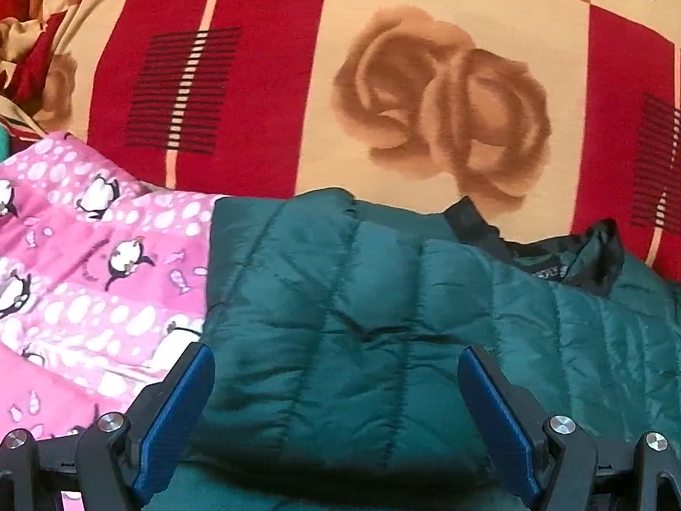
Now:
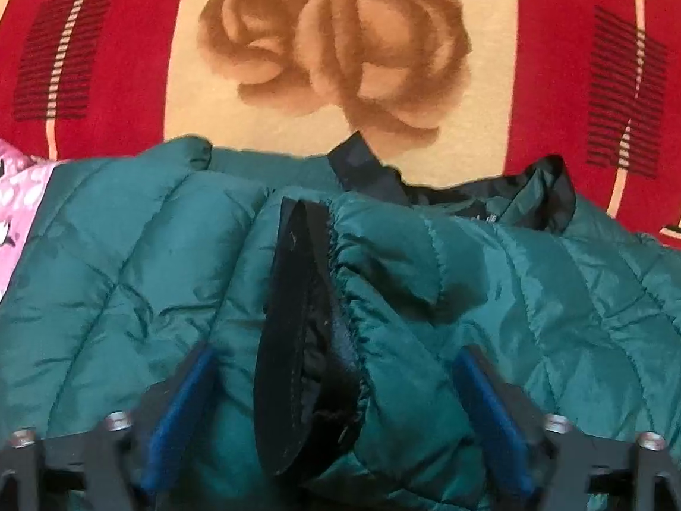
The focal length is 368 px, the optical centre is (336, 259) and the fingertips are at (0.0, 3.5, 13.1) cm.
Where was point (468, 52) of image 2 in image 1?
[549, 135]
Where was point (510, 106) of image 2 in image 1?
[577, 179]
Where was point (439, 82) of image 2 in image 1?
[526, 160]
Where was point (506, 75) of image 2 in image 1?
[575, 153]
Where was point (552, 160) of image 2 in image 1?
[607, 223]
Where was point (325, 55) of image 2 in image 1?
[442, 130]
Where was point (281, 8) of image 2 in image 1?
[407, 85]
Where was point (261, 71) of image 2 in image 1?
[389, 138]
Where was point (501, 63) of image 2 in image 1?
[572, 143]
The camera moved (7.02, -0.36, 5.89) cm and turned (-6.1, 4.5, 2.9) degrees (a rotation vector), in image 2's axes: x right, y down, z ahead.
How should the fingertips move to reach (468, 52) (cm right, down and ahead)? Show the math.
Match in image 1: (549, 135)
Lens distortion: too large to triangulate
Depth: about 22.2 cm
Right of the camera: about 9.5 cm
Down from the camera: about -14.9 cm
From the fingertips = (right, down, depth) - fingertips = (9.5, -14.9, 22.2) - (0.0, 3.5, 13.1) = (9.5, -18.4, 9.1) cm
Between the fingers? no
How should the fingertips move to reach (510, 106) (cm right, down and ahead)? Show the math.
Match in image 1: (577, 179)
Lens distortion: too large to triangulate
Depth: about 23.3 cm
Right of the camera: about 12.9 cm
Down from the camera: about -11.4 cm
From the fingertips = (right, down, depth) - fingertips = (12.9, -11.4, 23.3) - (0.0, 3.5, 13.1) = (12.9, -14.9, 10.2) cm
Between the fingers? no
